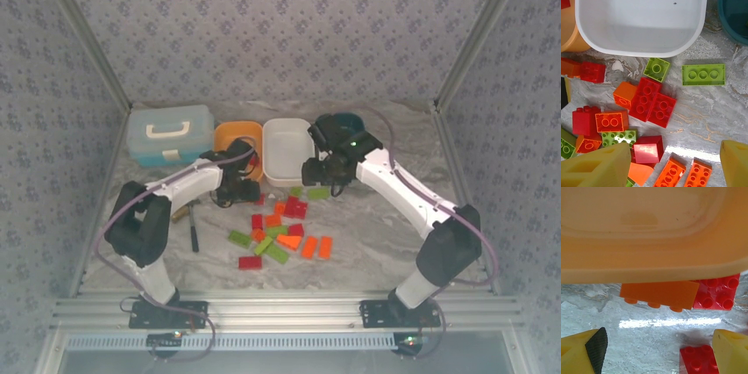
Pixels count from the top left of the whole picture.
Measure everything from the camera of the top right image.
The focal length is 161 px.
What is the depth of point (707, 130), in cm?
25.7
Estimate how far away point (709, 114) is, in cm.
25.5
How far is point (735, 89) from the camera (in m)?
0.245
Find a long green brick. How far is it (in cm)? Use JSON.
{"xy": [703, 74], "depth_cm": 24.2}
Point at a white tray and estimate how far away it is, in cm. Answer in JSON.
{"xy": [640, 47], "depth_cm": 25.8}
